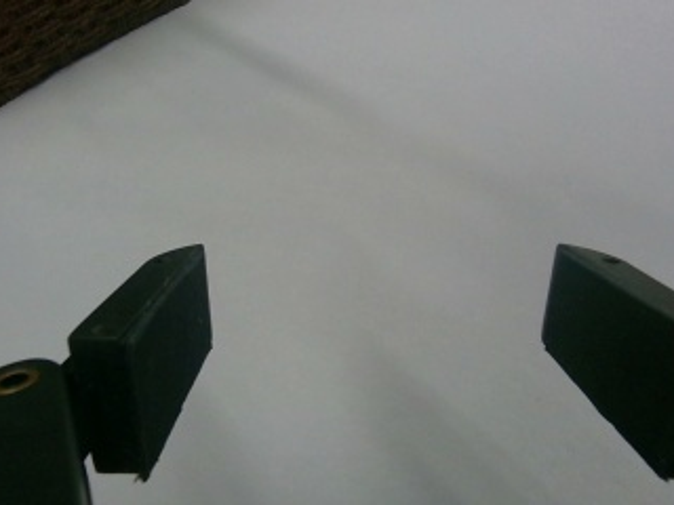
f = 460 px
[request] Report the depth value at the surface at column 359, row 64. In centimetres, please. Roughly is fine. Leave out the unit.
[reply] 28
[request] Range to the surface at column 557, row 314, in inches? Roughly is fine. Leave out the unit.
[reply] 4
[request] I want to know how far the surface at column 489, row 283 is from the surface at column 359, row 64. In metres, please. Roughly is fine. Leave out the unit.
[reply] 0.16
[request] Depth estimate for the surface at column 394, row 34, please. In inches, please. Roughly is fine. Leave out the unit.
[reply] 11
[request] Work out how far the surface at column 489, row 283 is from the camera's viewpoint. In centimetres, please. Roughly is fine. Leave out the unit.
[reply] 19
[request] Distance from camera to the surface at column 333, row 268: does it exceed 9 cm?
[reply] yep
